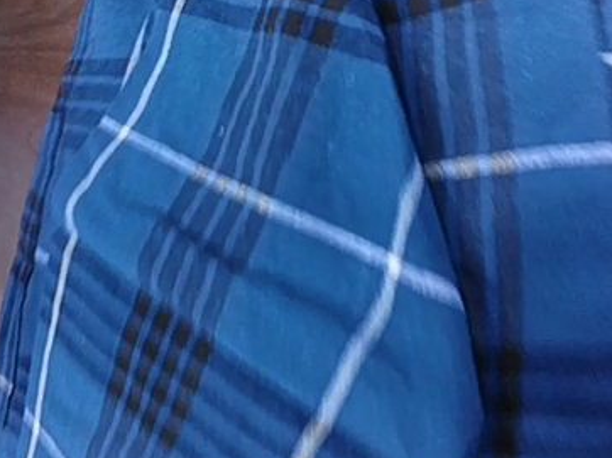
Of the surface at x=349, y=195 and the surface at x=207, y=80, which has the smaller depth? Looks like the surface at x=349, y=195.
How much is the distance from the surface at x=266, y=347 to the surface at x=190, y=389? approx 3.0 cm
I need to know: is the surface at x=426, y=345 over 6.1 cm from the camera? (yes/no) yes
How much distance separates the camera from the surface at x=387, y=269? The depth is 13.1 cm.
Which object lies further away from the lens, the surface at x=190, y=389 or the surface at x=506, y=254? The surface at x=190, y=389 is further.
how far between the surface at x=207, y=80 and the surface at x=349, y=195 Close to 6.5 cm.
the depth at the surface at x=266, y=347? I'd say 14.4 cm.
